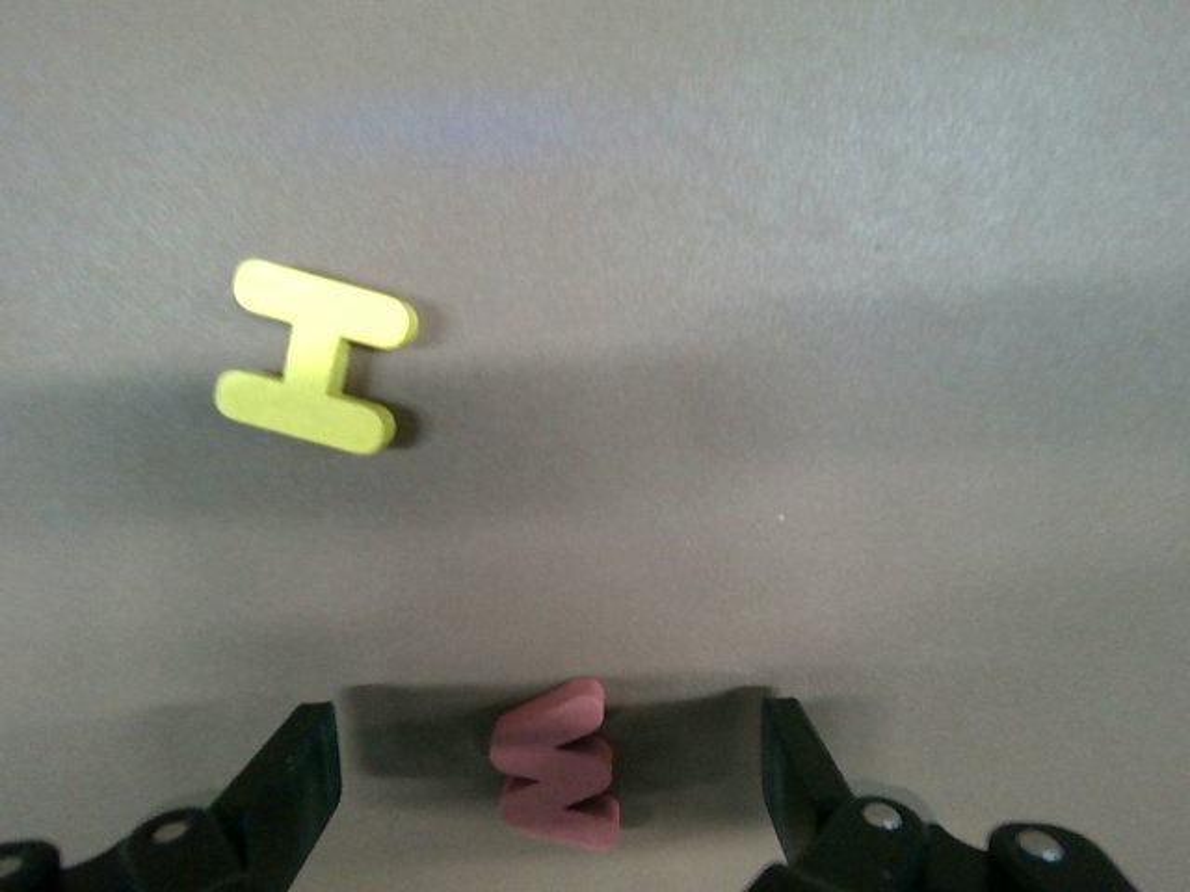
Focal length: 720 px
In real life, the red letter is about 0.032 m long.
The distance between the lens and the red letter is 0.144 m.
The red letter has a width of 0.022 m.
